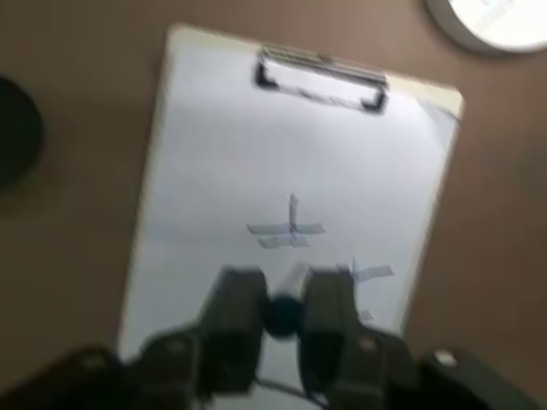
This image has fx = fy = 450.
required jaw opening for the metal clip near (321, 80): 3 centimetres.
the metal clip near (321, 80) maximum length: 10 centimetres.
